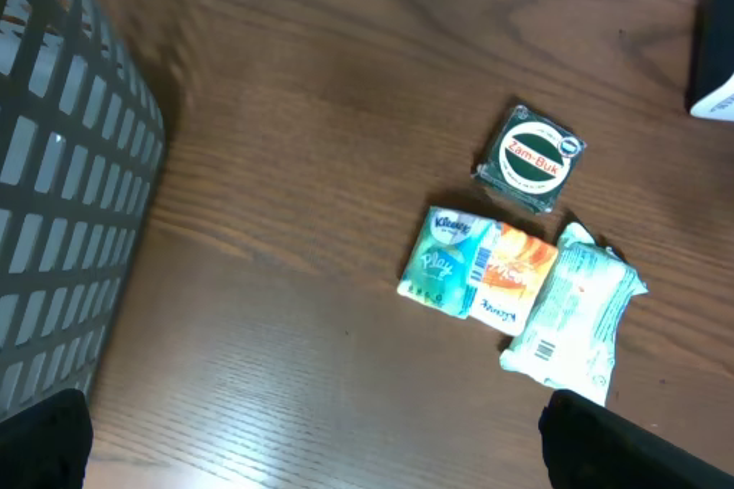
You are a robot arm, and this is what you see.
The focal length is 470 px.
Were the photo reflected across its vertical midline, where would the snack bag at (562, 351) end up, right or left?
Left
To put the snack bag at (562, 351) dead centre, is aiming the camera a bit more to the left the correct fix?
No
Measuring sideways from the dark green round-labelled Zam-Buk tin at (536, 150), which edge of the frame, right or left, could a ruler reach in the shortest distance?
Right
If the dark green round-labelled Zam-Buk tin at (536, 150) is the target, which direction of camera turn would correct the aim, right or left?
Right
